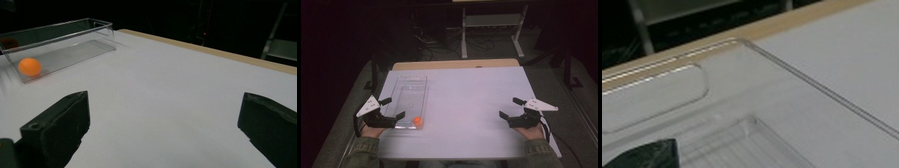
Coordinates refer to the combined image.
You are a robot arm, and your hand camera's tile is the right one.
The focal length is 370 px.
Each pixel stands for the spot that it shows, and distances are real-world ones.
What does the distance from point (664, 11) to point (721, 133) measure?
1558 mm

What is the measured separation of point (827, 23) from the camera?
52.0cm

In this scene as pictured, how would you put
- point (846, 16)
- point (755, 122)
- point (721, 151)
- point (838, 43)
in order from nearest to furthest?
point (721, 151), point (755, 122), point (838, 43), point (846, 16)

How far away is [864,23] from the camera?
1.677 feet

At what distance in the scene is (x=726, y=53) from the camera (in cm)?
32.0

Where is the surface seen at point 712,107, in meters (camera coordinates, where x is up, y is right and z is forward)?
(-0.023, -0.035, 0.375)

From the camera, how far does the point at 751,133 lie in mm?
331

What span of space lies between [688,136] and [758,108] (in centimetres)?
6.9

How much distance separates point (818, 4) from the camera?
630mm

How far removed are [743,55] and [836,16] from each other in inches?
10.43

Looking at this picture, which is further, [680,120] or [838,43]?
[838,43]

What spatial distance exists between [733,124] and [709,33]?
6.464 feet

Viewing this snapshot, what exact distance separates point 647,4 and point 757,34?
1.316m

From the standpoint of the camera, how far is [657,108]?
15.19 inches

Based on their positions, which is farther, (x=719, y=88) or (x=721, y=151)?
(x=719, y=88)

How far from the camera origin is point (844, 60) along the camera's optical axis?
0.427 meters

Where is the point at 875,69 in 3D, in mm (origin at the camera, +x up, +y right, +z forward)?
(18, 139, 403)

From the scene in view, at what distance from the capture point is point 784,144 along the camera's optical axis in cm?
31.3

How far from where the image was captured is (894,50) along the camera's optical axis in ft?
1.433

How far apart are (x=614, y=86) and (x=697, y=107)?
10.3cm

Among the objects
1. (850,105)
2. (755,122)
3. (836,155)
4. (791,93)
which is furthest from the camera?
(791,93)

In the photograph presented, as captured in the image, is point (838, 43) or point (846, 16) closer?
point (838, 43)

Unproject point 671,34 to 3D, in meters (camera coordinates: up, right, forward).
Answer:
(0.262, -0.418, 2.239)
